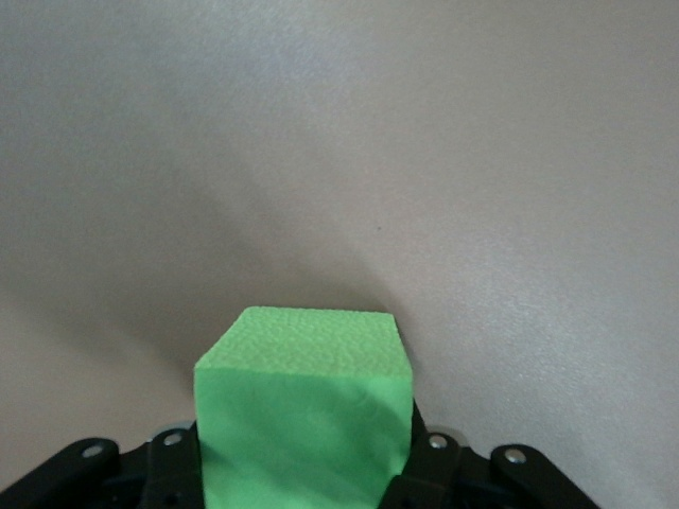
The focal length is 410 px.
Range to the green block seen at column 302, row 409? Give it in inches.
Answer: 4.3 in
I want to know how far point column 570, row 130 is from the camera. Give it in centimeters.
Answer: 15.5 cm
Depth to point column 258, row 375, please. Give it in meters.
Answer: 0.108 m
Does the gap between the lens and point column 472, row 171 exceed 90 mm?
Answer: yes
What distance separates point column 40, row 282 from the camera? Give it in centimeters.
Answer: 17.0 cm
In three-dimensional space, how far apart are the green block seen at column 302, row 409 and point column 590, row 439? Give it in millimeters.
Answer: 136 mm
